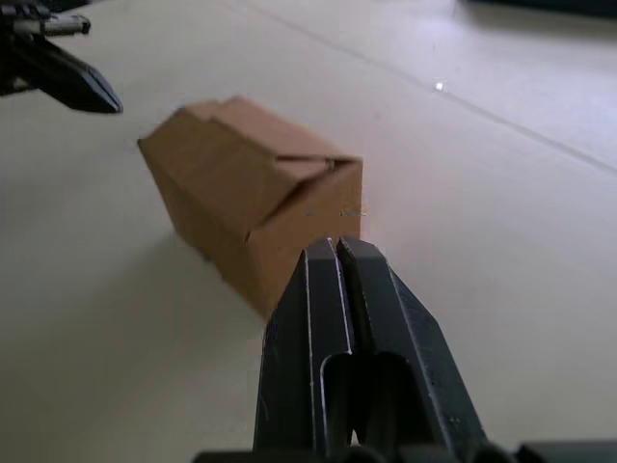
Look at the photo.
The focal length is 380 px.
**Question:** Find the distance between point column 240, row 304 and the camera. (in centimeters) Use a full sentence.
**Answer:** In camera coordinates, point column 240, row 304 has a depth of 20 centimeters.

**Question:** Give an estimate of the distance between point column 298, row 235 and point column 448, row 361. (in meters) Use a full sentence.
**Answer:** Measured in 3D, the distance from point column 298, row 235 to point column 448, row 361 is 0.10 meters.

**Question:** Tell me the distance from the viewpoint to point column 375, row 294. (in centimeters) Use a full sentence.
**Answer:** The z-distance from the camera to point column 375, row 294 is 7 centimeters.

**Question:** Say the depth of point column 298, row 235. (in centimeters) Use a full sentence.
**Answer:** From the lens, point column 298, row 235 is about 15 centimeters away.

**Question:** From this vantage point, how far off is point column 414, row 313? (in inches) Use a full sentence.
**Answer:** The range from the camera to point column 414, row 313 is 3 inches.

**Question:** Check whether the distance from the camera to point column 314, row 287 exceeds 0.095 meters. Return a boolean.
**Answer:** false

